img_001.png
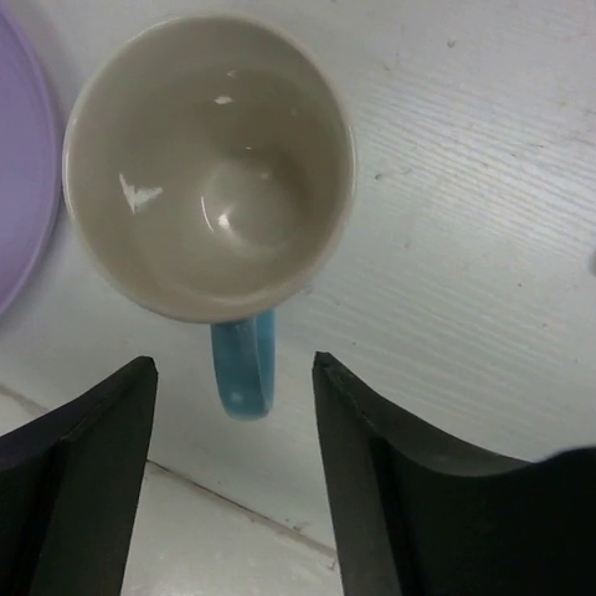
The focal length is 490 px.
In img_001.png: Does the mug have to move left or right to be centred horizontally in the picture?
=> Right
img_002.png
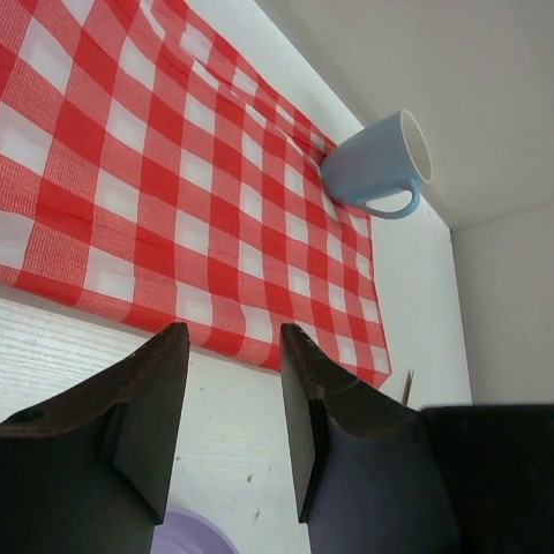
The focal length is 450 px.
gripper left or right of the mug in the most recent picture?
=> Left
